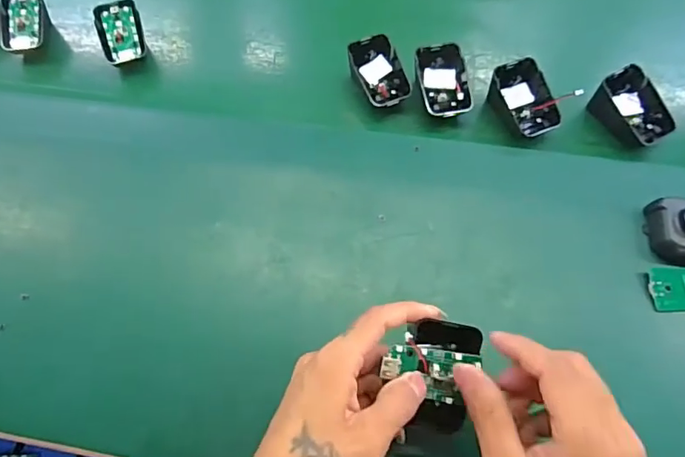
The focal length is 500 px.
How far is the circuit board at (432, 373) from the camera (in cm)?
30.4
